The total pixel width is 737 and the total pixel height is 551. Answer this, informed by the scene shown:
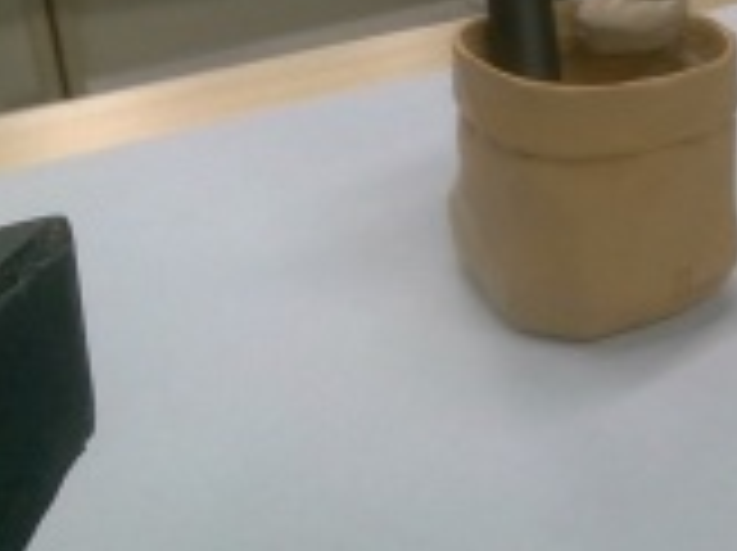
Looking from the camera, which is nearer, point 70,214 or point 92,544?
point 92,544

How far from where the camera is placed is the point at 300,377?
0.262 metres

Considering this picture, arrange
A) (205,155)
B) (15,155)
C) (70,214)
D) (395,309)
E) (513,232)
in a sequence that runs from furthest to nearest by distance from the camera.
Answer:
(15,155)
(205,155)
(70,214)
(395,309)
(513,232)

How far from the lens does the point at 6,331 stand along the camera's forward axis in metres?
0.081

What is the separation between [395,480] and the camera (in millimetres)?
230

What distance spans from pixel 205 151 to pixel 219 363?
0.124 metres

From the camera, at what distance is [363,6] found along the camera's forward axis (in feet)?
5.347

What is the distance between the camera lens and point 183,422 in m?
0.249

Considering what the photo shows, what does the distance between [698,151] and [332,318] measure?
0.111 metres

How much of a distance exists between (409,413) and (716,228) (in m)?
0.098

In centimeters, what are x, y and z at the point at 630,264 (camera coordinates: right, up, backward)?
(6.9, 0.3, -25.3)

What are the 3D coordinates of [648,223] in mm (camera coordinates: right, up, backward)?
(73, 13, -248)

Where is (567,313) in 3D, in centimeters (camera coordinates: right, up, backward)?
(5.4, -1.0, -26.0)

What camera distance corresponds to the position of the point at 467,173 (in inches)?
10.40

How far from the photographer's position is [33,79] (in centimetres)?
141.9

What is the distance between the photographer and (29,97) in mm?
1431

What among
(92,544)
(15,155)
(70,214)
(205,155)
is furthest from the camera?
(15,155)

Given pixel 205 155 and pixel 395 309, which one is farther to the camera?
pixel 205 155

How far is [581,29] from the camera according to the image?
0.272m

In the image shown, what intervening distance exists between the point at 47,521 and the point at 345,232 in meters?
0.133

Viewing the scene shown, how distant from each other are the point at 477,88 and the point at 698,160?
6.1 cm

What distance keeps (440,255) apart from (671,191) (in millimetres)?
84

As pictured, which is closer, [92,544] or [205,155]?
[92,544]
